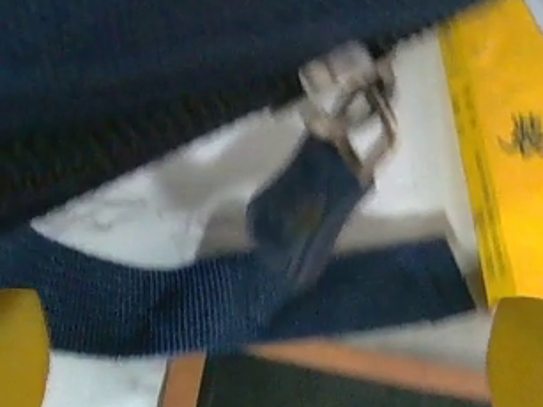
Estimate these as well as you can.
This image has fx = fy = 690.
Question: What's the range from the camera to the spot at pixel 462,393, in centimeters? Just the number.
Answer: 18.0

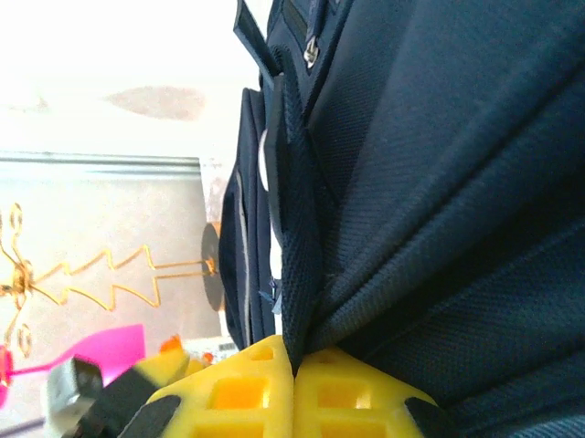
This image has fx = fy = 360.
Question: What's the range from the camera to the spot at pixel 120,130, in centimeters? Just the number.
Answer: 65.4

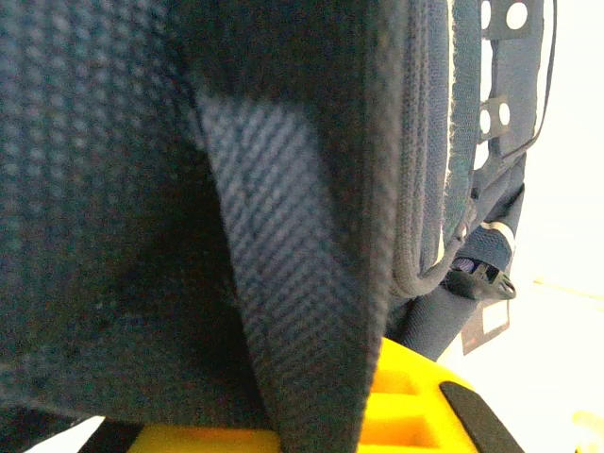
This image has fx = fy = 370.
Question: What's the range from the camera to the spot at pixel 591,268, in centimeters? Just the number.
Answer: 66.1

